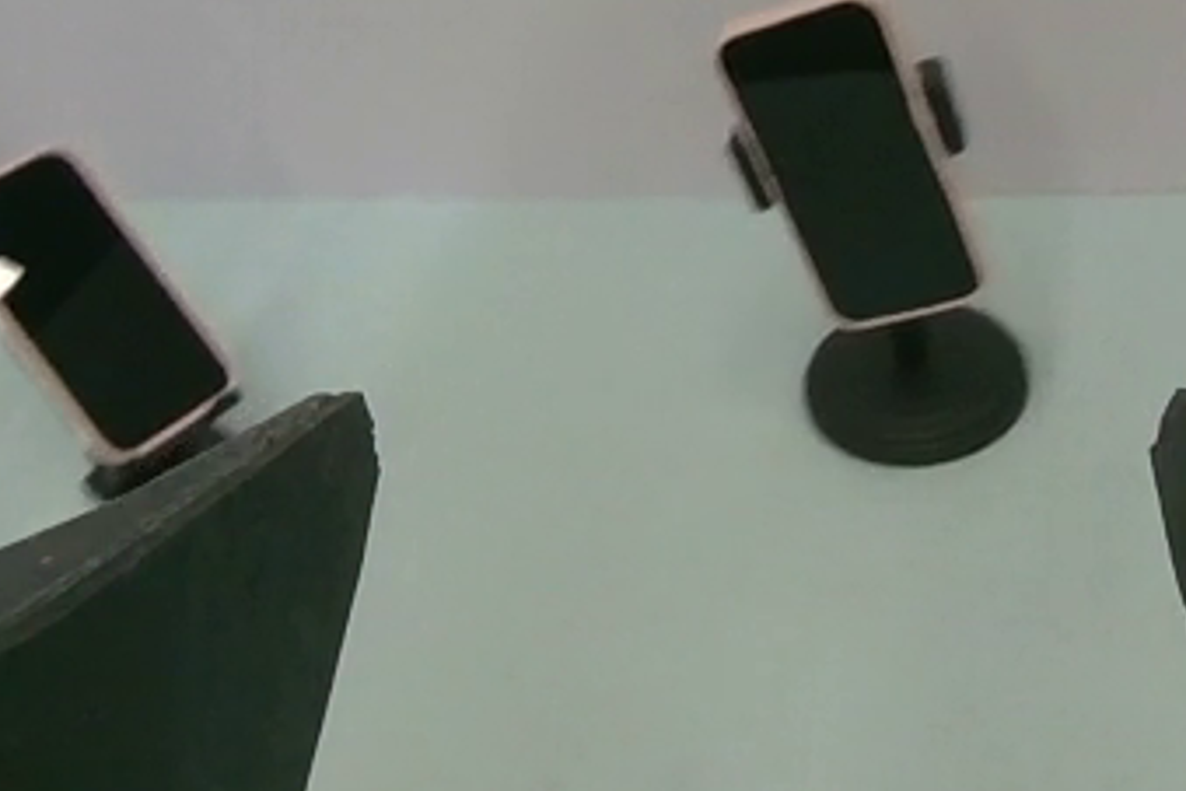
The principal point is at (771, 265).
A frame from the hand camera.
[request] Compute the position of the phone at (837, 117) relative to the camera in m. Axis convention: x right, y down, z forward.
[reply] (0.026, -0.059, 0.543)
